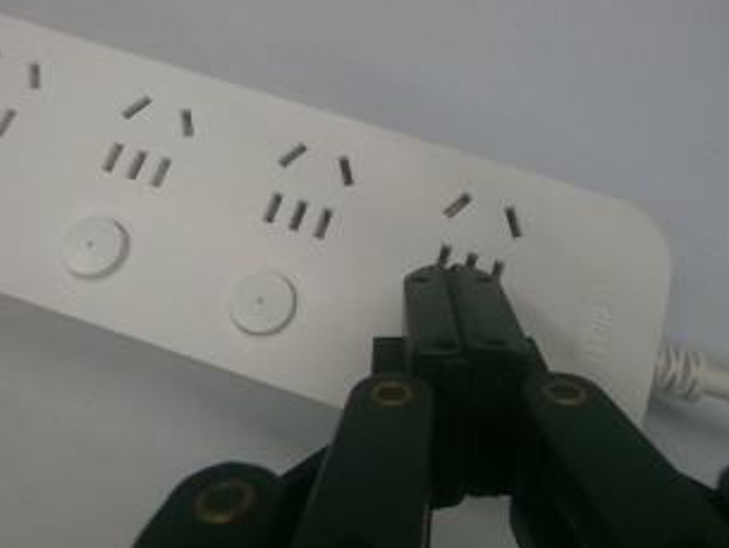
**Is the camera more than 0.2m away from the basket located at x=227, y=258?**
I don't see the basket anywhere in the frame.

**how far away is the surface at x=84, y=202 from the surface at x=242, y=333**
approx. 0.050m

